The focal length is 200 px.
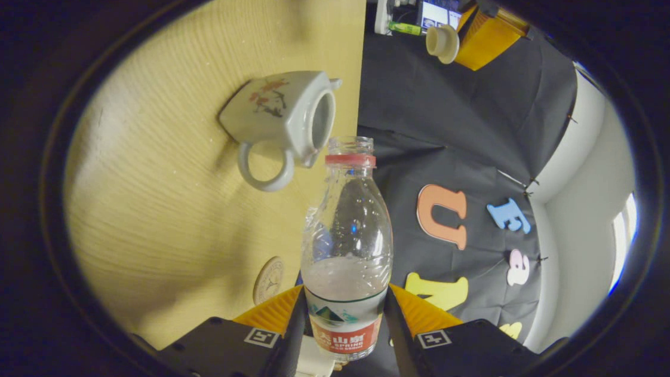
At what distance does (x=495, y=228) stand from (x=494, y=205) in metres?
0.177

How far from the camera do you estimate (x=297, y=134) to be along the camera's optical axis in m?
0.110

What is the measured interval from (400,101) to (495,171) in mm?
859

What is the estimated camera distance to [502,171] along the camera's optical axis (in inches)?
38.46

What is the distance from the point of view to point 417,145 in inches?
40.30

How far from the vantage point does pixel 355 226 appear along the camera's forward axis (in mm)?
104

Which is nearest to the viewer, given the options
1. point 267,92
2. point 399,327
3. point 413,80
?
point 399,327

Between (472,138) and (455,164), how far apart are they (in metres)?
0.221

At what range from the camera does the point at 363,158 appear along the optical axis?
0.363ft

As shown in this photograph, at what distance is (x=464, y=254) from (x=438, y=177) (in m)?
0.464

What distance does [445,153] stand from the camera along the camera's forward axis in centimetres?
100.5

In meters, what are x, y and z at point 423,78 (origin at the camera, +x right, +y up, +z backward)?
(0.445, 0.677, -0.778)

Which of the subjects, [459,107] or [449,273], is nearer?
[449,273]

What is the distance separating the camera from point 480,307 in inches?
19.19

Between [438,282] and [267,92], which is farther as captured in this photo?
[438,282]

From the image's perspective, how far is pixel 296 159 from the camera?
12.7 cm

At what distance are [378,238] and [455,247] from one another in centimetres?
81.5

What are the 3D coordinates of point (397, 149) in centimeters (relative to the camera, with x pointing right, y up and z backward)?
(35.3, 26.0, -102.6)

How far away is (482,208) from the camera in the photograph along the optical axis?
825 mm

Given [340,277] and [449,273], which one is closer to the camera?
[340,277]

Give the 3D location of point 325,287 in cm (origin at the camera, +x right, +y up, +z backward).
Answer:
(-0.7, -6.7, -10.0)

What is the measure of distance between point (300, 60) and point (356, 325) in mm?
309

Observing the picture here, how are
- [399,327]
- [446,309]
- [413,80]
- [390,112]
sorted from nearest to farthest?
[399,327] < [446,309] < [413,80] < [390,112]
